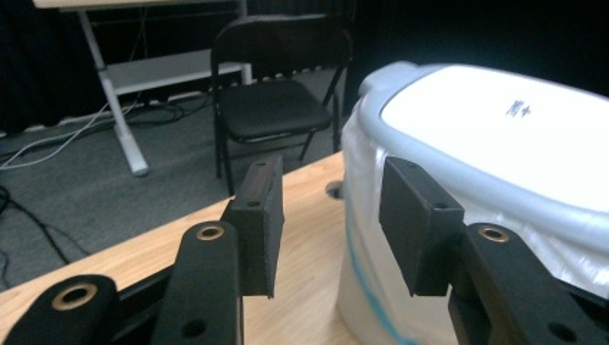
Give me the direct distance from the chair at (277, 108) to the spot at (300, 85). ~0.22 m
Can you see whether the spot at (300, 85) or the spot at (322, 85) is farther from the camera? the spot at (322, 85)
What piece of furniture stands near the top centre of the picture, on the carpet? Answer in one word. Chair
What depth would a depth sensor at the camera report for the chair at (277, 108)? ~1.11 m
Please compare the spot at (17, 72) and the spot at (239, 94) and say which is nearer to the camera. the spot at (239, 94)
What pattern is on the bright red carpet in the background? The carpet isn't bright red; it is a plain-looking grey.
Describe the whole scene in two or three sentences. A black two-jawed gripper reaches over a light wooden surface, next to a pale bin-like container with a translucent plastic liner and a white top. Behind it, a black folding chair and a table with light-coloured legs stand on a grey carpet. Cables run across the floor, and the background is dark.
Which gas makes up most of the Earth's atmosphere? Nitrogen
